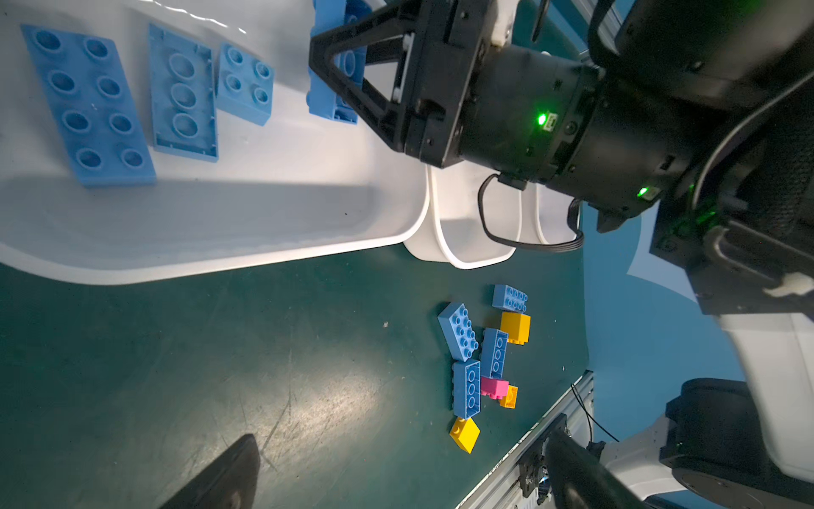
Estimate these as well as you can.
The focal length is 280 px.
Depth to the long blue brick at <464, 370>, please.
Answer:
13.7 inches
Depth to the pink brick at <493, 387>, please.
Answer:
15.4 inches
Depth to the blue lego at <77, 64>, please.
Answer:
5.5 inches
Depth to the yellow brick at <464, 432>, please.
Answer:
14.4 inches
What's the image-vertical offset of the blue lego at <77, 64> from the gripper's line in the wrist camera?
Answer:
up 4.4 inches
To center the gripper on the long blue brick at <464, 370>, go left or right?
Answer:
right
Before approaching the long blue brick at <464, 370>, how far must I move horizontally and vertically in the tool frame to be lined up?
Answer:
right 3.2 inches; down 6.5 inches
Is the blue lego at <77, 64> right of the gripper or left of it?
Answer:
left
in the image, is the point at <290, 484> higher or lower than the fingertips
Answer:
lower
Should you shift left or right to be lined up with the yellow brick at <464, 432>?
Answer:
right
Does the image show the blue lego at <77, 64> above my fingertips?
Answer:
yes
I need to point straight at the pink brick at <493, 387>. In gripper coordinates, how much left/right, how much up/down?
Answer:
right 5.1 inches; down 8.6 inches
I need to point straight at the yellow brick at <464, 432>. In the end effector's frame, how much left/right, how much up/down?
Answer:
right 3.3 inches; down 9.6 inches
